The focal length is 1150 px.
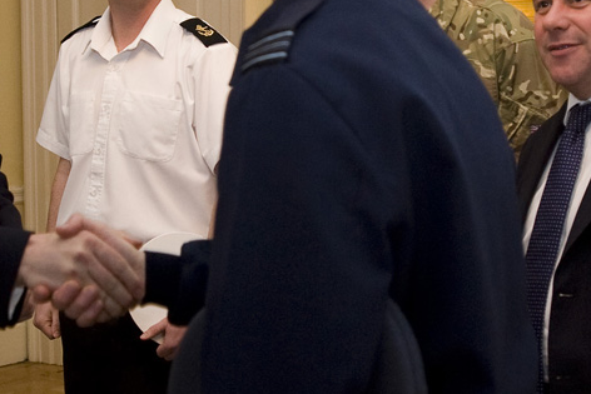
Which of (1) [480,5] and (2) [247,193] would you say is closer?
(2) [247,193]

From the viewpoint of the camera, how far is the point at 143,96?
2912 millimetres

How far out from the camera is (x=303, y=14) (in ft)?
3.86

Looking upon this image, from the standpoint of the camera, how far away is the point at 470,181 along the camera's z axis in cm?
117

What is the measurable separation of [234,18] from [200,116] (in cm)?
219

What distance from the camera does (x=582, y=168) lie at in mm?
2204

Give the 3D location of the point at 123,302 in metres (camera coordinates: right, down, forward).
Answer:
(-0.27, 0.17, 1.82)

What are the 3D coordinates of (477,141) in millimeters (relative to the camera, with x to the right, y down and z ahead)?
(193, -59, 1223)

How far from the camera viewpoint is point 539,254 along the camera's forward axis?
2.16 metres

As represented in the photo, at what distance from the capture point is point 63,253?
1.79 meters

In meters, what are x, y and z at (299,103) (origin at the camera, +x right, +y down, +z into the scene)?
(0.00, -0.09, 1.11)

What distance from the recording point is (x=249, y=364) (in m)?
1.11

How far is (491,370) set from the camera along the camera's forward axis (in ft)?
3.90

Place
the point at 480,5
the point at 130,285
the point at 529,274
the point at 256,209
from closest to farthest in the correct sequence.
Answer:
the point at 256,209 → the point at 130,285 → the point at 529,274 → the point at 480,5

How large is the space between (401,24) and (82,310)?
0.86 m

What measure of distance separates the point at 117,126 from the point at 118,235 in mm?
1113

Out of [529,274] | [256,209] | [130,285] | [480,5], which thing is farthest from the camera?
[480,5]

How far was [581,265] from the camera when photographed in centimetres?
209

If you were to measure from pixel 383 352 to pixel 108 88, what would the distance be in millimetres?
1962

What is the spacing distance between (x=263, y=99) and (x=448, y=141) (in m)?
0.19

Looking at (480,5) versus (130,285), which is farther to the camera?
(480,5)

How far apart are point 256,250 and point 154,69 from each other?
1.91 metres

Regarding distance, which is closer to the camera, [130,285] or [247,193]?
[247,193]
